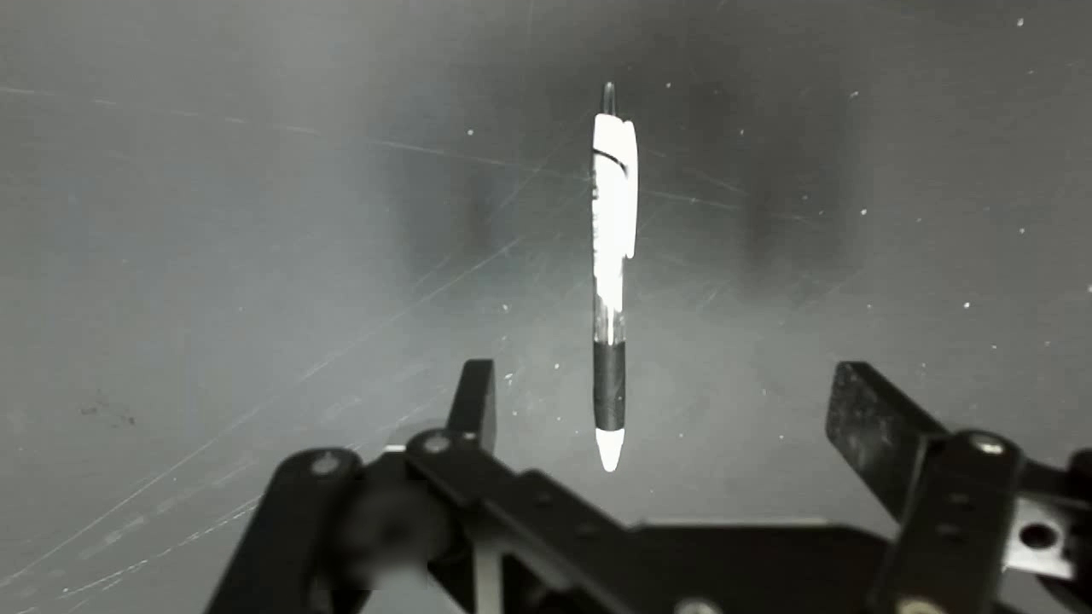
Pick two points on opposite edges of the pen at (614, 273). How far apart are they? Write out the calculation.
Actual span: about 13.7 cm
Edge pixels: (614, 88), (614, 469)
Span in the image = 469 - 88 = 381 px
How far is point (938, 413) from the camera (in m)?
0.245
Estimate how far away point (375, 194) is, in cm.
20.9
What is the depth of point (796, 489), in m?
0.255
